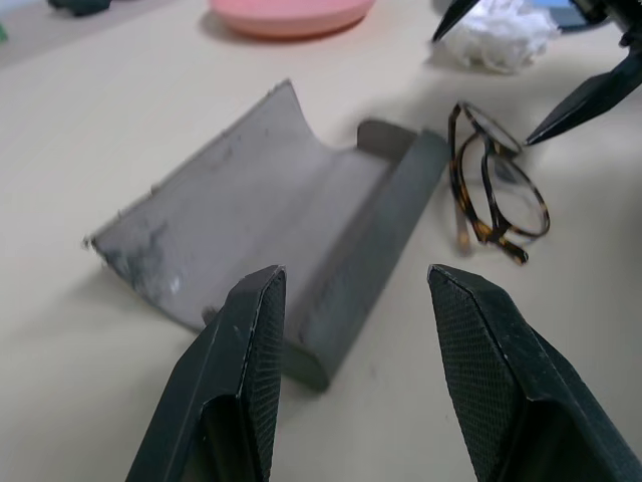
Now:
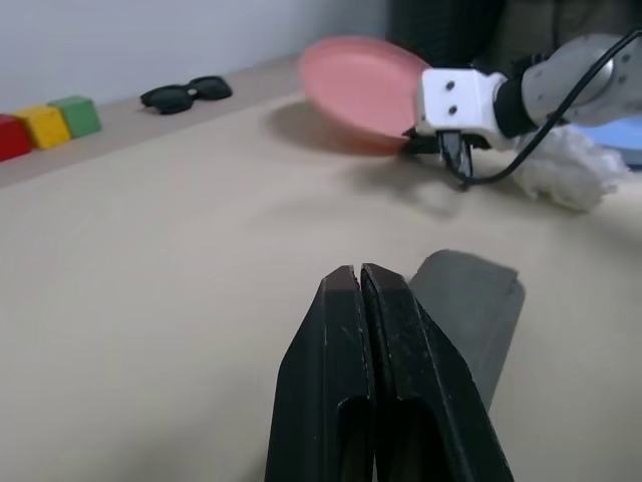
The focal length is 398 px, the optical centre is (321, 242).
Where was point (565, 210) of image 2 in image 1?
[496, 74]
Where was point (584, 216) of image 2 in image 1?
[514, 79]
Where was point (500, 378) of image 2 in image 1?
[422, 219]
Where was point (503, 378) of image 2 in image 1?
[425, 219]
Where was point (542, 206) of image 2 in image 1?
[476, 74]
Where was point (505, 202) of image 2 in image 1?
[438, 72]
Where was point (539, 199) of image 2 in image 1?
[472, 67]
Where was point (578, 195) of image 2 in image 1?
[508, 57]
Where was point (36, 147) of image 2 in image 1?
out of view
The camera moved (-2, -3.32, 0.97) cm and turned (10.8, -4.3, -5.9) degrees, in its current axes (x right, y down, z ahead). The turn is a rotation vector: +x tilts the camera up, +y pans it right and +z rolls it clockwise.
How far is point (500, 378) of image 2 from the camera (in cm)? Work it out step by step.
Match in image 1: (422, 219)
Lens distortion: small
Without the rotation = (422, 219) rotated by (-10.8, 4.3, 5.9) degrees = (454, 307)
Disparity in y = 307 - 378 = -71 px
Pixels from centre = 307 - 242 = 65 px
Depth = (focal length * move down - pixels from centre * move ahead) / disparity = (398 * (-3.32) - 65 * 0.97) / (-71) = (-1321.36 - 63.05) / (-71) = -1384.41 / (-71) = 19.5 cm
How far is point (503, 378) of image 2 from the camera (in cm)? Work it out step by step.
Match in image 1: (425, 219)
Lens distortion: small
Without the rotation = (425, 219) rotated by (-10.8, 4.3, 5.9) degrees = (457, 307)
Disparity in y = 307 - 378 = -71 px
Pixels from centre = 307 - 242 = 65 px
Depth = (focal length * move down - pixels from centre * move ahead) / disparity = (398 * (-3.32) - 65 * 0.97) / (-71) = (-1321.36 - 63.05) / (-71) = -1384.41 / (-71) = 19.5 cm
